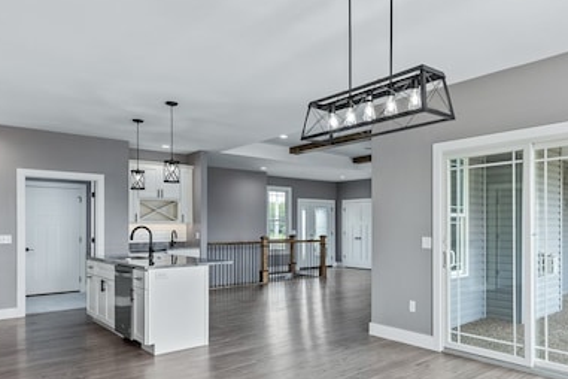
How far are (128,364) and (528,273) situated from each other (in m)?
3.79

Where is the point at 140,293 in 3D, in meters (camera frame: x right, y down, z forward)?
(-1.43, 1.08, 4.98)

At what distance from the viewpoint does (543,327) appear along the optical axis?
380 centimetres

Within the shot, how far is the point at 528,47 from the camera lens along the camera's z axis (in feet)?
11.5

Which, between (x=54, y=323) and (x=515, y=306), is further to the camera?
(x=54, y=323)

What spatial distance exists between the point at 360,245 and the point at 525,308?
31.8 ft

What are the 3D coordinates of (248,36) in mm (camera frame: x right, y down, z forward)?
(-243, -1154, 3711)

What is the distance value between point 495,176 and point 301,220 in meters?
9.47

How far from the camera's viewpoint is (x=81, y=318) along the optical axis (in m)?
6.81

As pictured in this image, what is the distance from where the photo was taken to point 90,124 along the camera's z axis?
23.1 feet

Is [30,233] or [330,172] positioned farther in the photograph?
[330,172]

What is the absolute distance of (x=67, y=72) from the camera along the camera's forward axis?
188 inches

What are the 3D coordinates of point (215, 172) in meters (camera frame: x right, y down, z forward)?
(-1.57, -0.38, 11.61)

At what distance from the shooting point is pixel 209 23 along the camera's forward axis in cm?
352

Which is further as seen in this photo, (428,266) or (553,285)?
(428,266)

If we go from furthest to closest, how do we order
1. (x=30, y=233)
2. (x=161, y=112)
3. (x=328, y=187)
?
1. (x=328, y=187)
2. (x=30, y=233)
3. (x=161, y=112)

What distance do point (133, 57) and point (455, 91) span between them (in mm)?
2970

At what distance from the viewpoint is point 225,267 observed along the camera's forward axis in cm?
1028

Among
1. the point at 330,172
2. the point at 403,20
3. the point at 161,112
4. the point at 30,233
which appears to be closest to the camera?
the point at 403,20

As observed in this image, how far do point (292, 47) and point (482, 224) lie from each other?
2.42 metres

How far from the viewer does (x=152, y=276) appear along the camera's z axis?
4.87 metres

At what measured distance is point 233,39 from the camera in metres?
3.79

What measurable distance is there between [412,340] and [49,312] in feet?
17.7
